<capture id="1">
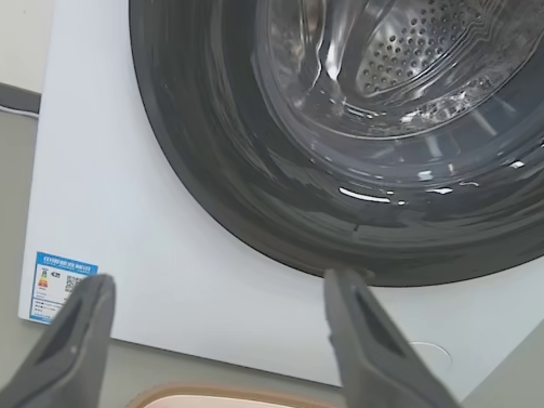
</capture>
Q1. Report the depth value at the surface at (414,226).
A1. ~592mm

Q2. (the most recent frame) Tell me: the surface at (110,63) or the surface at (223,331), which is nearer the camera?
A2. the surface at (110,63)

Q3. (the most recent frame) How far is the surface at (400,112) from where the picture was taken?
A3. ~581mm

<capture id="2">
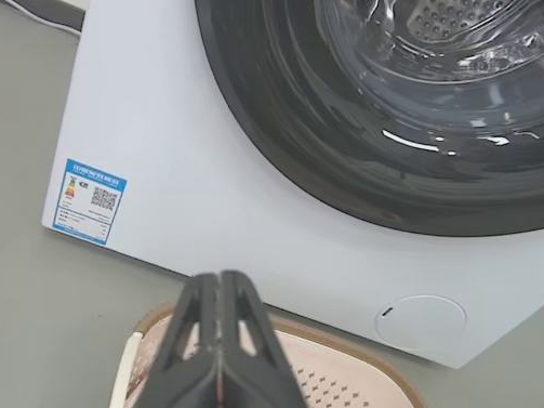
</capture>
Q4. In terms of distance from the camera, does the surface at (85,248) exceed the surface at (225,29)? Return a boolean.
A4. true

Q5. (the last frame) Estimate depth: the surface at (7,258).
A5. ~656mm

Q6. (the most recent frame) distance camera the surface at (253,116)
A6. ~542mm

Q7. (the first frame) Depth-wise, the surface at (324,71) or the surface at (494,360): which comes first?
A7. the surface at (324,71)

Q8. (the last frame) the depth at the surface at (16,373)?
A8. ~555mm

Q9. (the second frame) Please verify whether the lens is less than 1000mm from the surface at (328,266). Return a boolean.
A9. true

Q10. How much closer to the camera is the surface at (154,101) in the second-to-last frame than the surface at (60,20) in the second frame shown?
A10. 628mm

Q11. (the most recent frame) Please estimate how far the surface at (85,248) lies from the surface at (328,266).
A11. ~334mm

